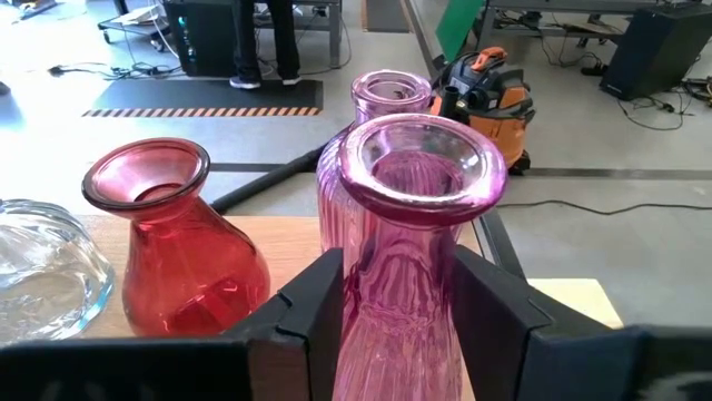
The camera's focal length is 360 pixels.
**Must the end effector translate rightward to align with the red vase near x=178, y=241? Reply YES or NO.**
NO

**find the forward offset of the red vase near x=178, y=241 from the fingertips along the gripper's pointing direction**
4 centimeters

